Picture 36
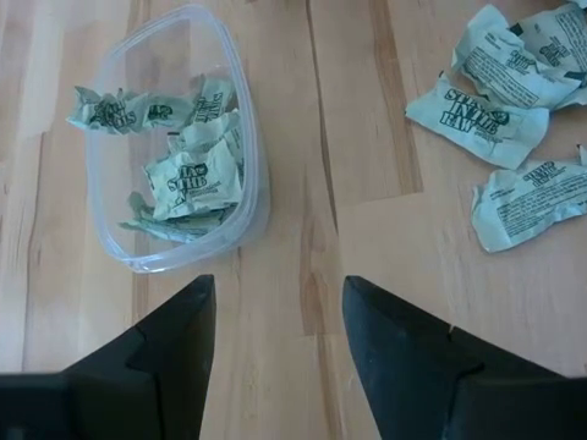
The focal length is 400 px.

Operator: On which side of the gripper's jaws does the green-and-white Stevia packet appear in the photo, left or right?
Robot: Right.
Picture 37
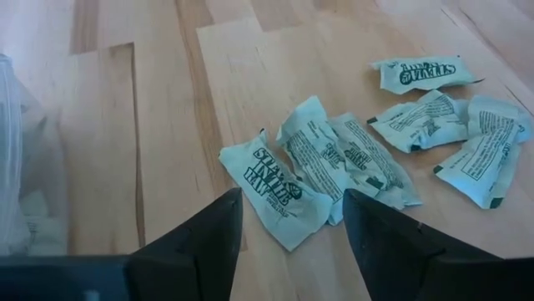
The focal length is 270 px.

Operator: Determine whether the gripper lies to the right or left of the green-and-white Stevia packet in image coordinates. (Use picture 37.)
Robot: Left.
